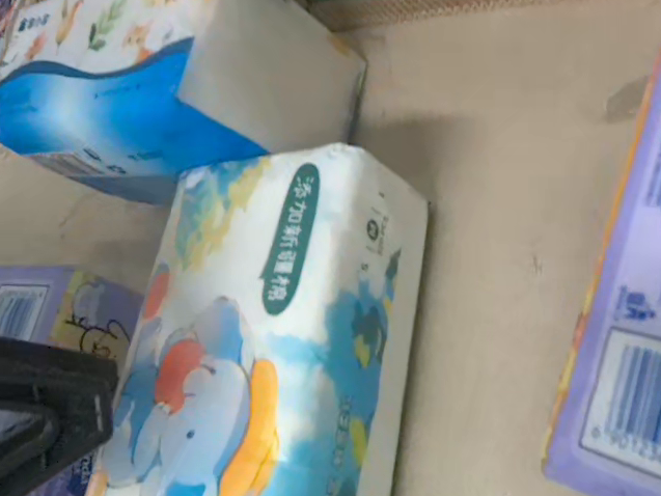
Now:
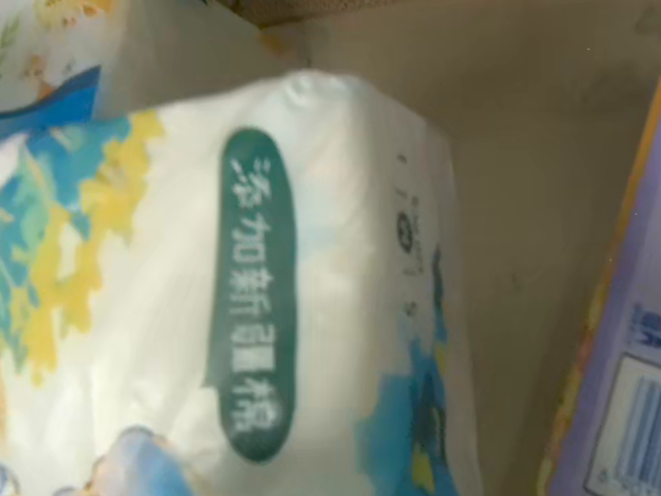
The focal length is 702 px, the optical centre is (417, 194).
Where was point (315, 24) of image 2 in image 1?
[377, 32]
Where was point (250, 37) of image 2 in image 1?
[320, 36]
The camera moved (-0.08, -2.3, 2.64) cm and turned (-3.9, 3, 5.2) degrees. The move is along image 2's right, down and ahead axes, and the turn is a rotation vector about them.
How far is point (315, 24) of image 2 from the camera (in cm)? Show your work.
Same point in image 1: (377, 32)
Lens distortion: small, but non-square pixels can throw off triangulation
Depth ≈ 28.5 cm
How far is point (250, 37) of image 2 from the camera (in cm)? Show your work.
Same point in image 1: (320, 36)
Lens distortion: small, but non-square pixels can throw off triangulation
Depth ≈ 25.3 cm
